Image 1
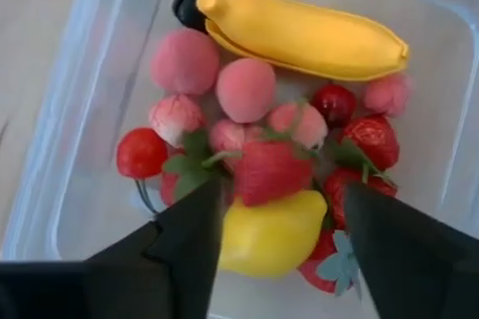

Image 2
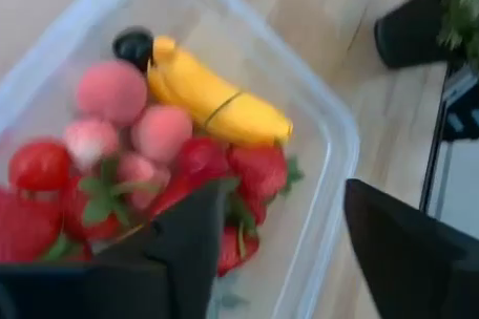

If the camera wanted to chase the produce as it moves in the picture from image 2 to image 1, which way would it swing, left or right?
Right

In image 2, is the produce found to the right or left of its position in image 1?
Left

